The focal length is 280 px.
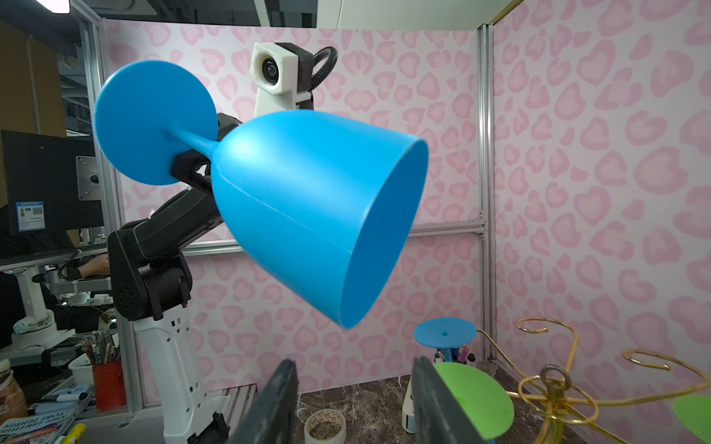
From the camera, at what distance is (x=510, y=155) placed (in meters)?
0.77

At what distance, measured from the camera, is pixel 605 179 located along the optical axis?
1.784 ft

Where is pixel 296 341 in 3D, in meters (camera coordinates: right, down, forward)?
(-0.173, 0.329, 0.816)

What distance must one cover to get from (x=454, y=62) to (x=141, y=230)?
2.893ft

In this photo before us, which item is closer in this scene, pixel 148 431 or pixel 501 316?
pixel 148 431

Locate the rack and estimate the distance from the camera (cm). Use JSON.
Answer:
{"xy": [552, 388], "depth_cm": 24.4}

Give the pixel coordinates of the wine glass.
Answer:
(310, 207)

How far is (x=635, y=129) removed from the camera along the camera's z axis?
0.49 metres

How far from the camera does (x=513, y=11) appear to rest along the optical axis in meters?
0.72

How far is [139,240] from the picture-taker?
0.41 m

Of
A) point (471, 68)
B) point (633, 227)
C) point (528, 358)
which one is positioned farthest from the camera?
point (471, 68)

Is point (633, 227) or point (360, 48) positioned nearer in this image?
point (633, 227)

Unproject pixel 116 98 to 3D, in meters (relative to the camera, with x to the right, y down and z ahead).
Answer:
(-0.134, -0.065, 0.151)

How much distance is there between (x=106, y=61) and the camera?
2.141 ft

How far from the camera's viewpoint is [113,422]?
0.68 metres

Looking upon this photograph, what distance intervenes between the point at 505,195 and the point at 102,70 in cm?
108.7

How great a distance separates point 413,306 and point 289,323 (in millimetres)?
382

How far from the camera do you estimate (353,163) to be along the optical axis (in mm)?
89

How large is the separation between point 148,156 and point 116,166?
17mm
